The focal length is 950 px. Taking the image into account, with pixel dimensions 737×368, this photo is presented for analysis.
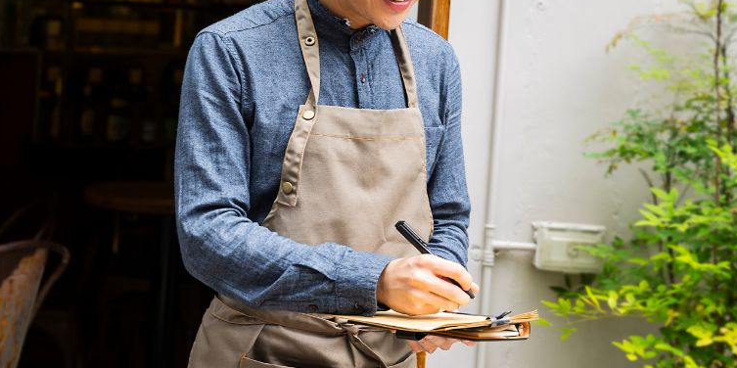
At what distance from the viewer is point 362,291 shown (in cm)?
145

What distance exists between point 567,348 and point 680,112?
2.63 ft

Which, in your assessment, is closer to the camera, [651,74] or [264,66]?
[264,66]

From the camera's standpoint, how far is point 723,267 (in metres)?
2.67

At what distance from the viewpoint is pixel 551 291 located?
289cm

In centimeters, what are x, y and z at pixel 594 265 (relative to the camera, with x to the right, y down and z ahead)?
(68, 25, 286)

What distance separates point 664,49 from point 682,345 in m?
0.88

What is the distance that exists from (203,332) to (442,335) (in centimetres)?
49

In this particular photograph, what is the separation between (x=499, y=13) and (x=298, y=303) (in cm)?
154

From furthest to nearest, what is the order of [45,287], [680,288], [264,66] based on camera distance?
[45,287]
[680,288]
[264,66]

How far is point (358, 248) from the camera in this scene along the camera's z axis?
1.60m

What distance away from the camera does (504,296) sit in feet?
9.41

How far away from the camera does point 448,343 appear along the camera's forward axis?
5.11 feet

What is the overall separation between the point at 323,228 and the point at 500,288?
1400mm

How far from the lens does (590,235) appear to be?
2873mm

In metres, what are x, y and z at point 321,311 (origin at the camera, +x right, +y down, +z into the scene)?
(-0.07, 0.20, 1.50)

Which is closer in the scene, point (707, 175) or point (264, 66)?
point (264, 66)

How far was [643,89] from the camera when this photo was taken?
9.50ft

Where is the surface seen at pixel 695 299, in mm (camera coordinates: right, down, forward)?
(924, 328, 2689)

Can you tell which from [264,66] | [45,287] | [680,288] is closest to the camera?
[264,66]

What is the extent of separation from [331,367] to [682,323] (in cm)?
143

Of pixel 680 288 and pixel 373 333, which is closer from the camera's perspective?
pixel 373 333

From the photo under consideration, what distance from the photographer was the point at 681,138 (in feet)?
9.19
